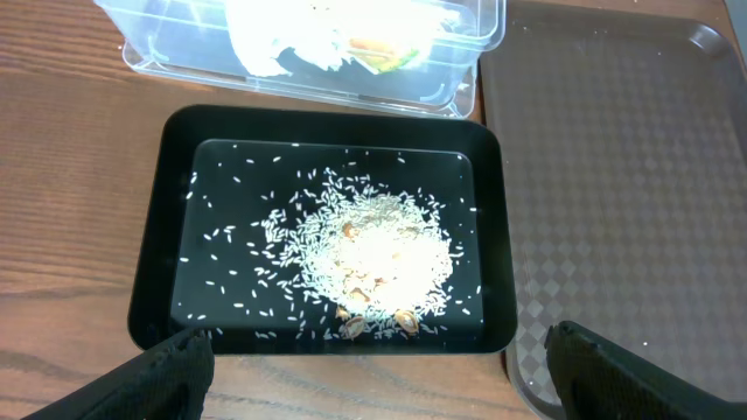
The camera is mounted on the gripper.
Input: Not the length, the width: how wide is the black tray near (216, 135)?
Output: approx. 19.2 centimeters
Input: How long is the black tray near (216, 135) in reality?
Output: approx. 27.7 centimeters
